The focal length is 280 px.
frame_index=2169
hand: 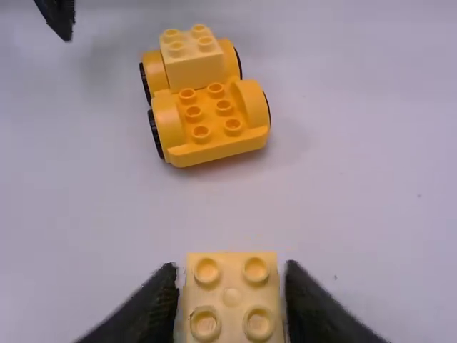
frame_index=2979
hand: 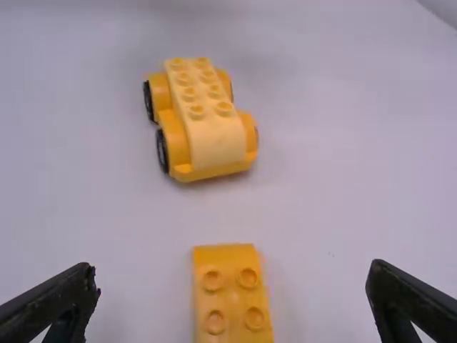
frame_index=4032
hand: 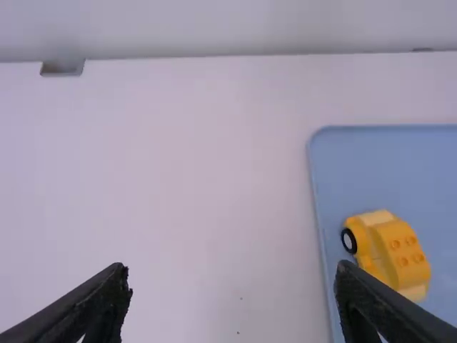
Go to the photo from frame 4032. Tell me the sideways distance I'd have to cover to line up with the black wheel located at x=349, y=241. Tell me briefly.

Approximately 130 mm right.

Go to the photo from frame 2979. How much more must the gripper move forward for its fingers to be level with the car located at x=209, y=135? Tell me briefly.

Approximately 84 mm.

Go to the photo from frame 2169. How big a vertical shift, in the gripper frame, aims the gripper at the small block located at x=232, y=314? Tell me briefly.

Estimate: 6 mm down.

